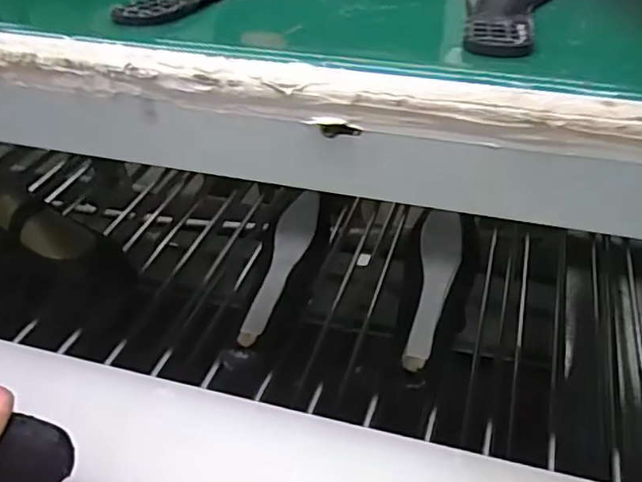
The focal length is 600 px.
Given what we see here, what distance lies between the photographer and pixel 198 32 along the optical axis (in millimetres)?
504

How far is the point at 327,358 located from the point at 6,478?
0.57m

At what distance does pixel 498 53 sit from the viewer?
1.513 ft

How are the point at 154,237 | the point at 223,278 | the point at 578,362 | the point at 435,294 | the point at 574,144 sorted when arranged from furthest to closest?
the point at 154,237 → the point at 223,278 → the point at 578,362 → the point at 435,294 → the point at 574,144

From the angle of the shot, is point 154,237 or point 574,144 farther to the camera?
point 154,237

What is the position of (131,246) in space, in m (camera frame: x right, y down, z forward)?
(-0.381, 0.012, 1.246)

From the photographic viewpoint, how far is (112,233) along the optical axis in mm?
1239

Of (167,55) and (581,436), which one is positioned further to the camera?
(581,436)

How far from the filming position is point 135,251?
1.23 metres

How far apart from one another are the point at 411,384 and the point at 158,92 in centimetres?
38.7

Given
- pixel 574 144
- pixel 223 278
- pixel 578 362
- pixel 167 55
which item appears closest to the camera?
pixel 574 144

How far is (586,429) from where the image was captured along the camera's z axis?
0.86 meters

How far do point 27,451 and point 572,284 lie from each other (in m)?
0.94

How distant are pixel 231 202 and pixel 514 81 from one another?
0.93 meters

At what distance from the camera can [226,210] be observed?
126.5 cm

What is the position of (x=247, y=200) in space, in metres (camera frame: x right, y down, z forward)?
(-0.152, -0.085, 1.285)

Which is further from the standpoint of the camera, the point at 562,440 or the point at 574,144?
the point at 562,440

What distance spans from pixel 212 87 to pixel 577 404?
74.2 centimetres

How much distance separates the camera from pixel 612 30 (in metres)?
0.49

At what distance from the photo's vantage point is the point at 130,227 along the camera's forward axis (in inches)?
49.95

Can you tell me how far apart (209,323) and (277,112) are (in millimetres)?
681

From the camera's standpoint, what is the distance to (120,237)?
1251mm

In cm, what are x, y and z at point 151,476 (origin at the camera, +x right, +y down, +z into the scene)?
(-14.8, 20.8, 53.3)
